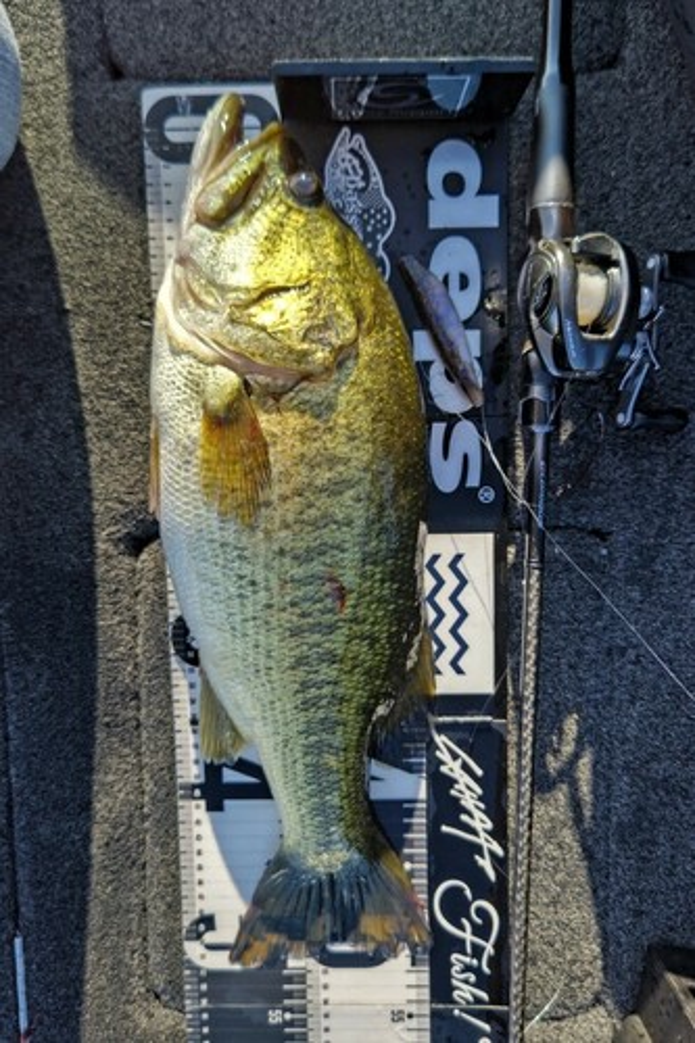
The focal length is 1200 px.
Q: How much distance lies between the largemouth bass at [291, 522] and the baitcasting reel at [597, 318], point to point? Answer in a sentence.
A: The largemouth bass at [291, 522] and the baitcasting reel at [597, 318] are 21.0cm apart.
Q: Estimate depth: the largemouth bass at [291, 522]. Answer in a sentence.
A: From the viewpoint of this photo, the largemouth bass at [291, 522] is 65.5cm away.
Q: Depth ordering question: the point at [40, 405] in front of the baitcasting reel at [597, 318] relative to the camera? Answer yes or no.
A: No.
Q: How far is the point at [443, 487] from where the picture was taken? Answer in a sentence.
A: The point at [443, 487] has a depth from the camera of 82.1cm.
